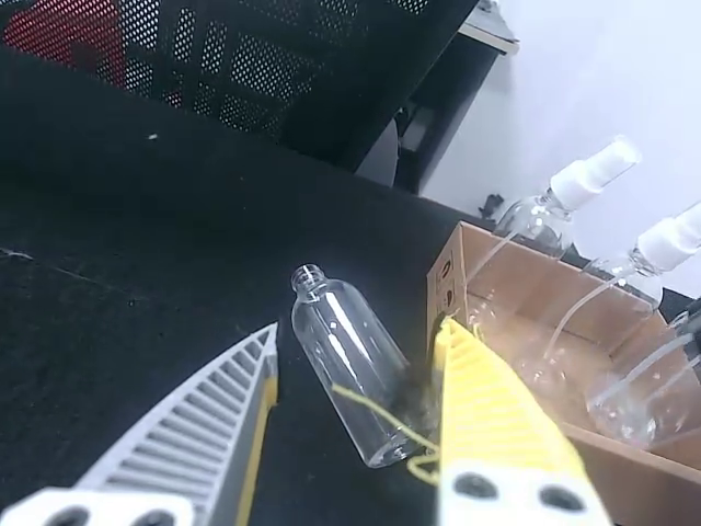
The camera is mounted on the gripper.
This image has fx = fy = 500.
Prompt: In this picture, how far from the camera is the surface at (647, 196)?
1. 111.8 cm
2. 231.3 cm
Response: 1.

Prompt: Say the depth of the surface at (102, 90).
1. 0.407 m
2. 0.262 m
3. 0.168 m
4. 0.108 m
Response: 1.

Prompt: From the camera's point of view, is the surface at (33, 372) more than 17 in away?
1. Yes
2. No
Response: 2.

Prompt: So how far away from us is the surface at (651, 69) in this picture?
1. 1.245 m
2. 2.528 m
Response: 1.

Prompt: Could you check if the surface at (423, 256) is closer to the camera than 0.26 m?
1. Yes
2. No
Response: 2.

